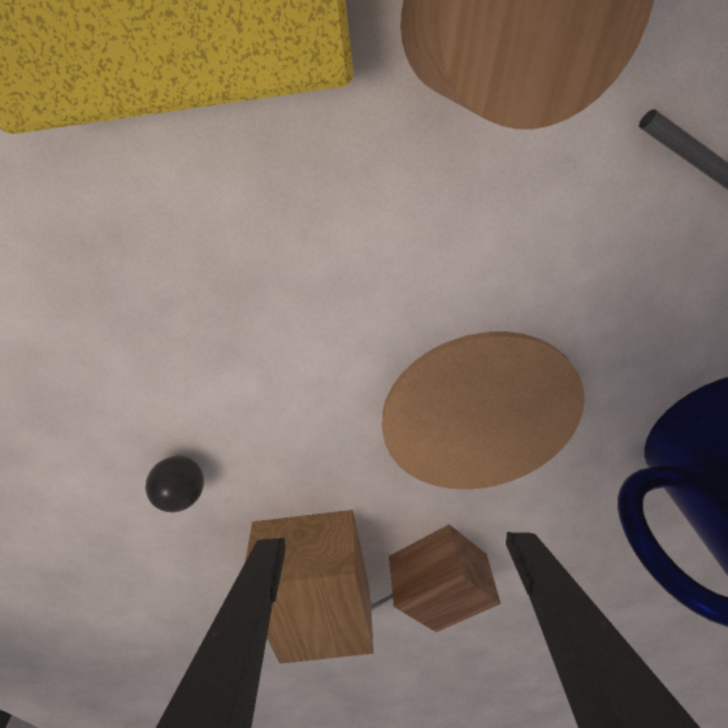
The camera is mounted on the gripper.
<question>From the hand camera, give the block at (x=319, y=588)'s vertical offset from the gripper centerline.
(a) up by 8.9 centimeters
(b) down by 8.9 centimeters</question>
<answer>(b) down by 8.9 centimeters</answer>
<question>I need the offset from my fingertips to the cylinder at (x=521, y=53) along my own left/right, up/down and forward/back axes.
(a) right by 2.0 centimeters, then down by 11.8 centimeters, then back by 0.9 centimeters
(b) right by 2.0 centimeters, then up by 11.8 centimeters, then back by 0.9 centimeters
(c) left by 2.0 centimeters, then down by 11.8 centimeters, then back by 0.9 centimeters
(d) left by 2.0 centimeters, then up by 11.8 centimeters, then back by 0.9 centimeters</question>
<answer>(b) right by 2.0 centimeters, then up by 11.8 centimeters, then back by 0.9 centimeters</answer>
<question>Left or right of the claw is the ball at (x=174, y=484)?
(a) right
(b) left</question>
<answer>(b) left</answer>
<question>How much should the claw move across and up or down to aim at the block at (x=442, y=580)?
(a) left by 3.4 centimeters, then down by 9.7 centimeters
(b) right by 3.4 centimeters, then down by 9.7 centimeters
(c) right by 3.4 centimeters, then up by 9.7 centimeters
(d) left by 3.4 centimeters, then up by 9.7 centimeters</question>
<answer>(b) right by 3.4 centimeters, then down by 9.7 centimeters</answer>
